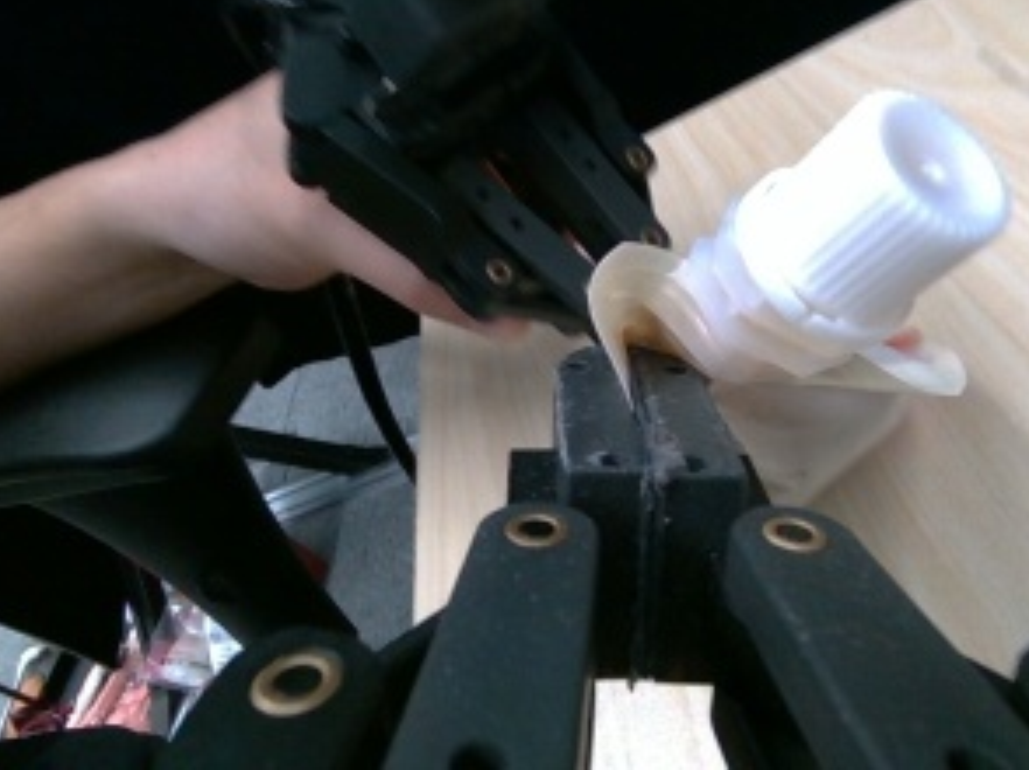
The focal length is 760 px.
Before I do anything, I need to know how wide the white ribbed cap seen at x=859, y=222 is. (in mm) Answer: 20 mm.
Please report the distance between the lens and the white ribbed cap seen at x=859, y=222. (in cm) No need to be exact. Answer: 8 cm.
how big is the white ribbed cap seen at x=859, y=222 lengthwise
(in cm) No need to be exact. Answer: 3 cm.
